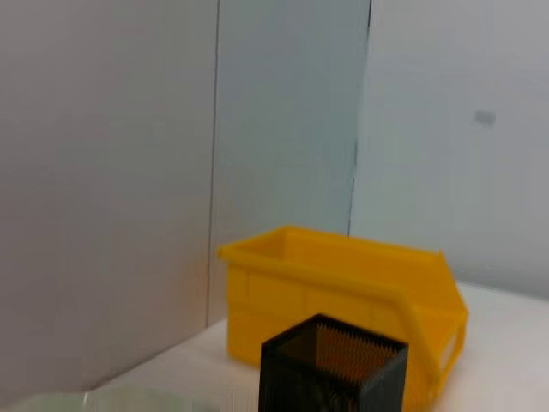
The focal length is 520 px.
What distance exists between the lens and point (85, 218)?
0.439m

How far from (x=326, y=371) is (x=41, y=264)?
0.241m

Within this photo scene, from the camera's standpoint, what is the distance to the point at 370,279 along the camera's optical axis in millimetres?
573

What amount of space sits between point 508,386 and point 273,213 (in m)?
0.336

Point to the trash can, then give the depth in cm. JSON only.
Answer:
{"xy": [343, 283], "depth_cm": 44.8}

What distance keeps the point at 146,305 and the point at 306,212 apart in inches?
13.13

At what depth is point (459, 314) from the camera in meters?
0.537

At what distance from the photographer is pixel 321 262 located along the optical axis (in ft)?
1.959

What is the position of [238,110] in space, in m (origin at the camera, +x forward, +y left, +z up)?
(0.597, 0.035, 0.112)

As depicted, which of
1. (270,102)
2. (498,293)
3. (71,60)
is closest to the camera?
(71,60)

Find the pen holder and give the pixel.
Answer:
[330,370]

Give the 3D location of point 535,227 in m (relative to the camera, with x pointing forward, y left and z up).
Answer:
(0.828, -0.419, -0.031)

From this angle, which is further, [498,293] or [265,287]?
[498,293]

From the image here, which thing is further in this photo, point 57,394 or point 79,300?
point 79,300

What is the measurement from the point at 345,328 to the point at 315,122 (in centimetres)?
44.2

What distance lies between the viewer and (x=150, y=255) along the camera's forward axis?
511 millimetres

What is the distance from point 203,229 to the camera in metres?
0.576

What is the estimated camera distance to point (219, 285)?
61.6cm

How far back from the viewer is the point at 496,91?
2.683 ft
